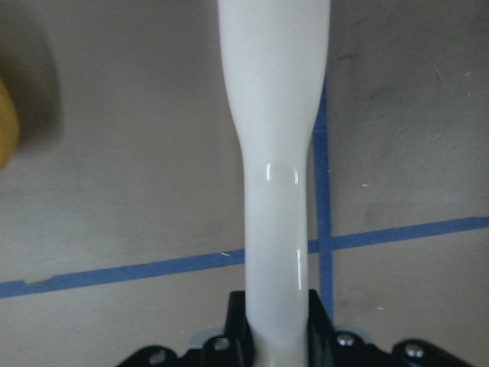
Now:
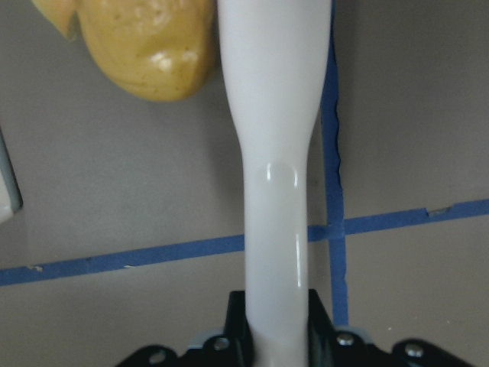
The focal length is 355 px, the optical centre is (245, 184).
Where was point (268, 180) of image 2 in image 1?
moved
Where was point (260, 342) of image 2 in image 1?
moved
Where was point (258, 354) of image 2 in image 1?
moved
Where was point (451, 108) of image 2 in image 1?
[27, 187]
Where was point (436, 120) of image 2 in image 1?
[14, 198]
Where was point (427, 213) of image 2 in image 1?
[28, 284]
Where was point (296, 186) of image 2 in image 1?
moved
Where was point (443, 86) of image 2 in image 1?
[14, 168]
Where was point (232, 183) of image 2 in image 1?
out of view
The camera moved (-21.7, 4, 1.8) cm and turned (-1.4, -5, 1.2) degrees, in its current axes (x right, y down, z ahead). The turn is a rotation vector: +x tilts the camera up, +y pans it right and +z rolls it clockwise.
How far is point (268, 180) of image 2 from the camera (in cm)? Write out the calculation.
Same point in image 1: it moved, so can't triangulate
Depth ≈ 12.9 cm
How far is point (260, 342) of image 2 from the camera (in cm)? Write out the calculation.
Same point in image 1: it moved, so can't triangulate
Depth ≈ 13.0 cm
